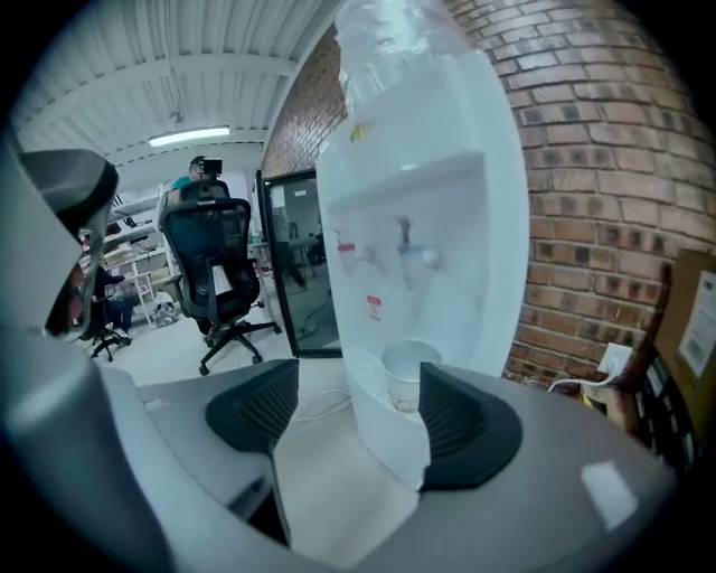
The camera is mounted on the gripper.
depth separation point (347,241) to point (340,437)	26.3 cm.
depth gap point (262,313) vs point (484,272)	126.5 cm.
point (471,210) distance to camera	10.7 cm.
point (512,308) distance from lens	10.0 cm.
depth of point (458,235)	12.7 cm.
